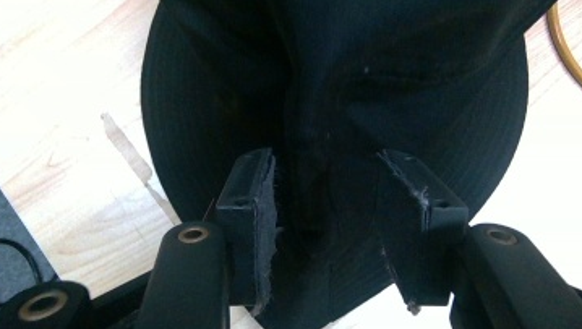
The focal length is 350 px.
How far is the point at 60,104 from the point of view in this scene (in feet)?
0.79

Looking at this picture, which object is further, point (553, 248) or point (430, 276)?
point (553, 248)

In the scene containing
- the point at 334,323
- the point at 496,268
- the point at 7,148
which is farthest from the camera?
the point at 7,148

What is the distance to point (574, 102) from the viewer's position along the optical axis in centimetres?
23.0

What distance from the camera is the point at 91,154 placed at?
0.766ft

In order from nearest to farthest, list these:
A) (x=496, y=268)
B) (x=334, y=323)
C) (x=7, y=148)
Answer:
(x=496, y=268) < (x=334, y=323) < (x=7, y=148)

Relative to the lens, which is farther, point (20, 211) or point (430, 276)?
point (20, 211)

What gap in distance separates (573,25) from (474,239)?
0.25 meters

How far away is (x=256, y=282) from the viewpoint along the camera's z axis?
82 mm

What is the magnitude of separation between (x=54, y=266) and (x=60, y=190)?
49 millimetres

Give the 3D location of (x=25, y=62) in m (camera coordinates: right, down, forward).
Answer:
(-0.185, -0.071, 0.245)

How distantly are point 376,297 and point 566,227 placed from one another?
5.05 inches

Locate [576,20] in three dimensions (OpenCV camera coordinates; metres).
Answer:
(0.194, -0.098, 0.237)

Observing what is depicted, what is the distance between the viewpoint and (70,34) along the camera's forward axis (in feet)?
0.81

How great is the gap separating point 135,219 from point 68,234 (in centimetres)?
4.4

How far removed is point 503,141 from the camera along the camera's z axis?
0.22 meters

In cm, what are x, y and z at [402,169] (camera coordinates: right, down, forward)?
(3.0, 0.1, 9.5)

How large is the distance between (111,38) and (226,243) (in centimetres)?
23.0

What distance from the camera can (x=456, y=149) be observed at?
213 millimetres

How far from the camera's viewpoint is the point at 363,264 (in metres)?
0.21

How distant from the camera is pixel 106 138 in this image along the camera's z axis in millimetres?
235
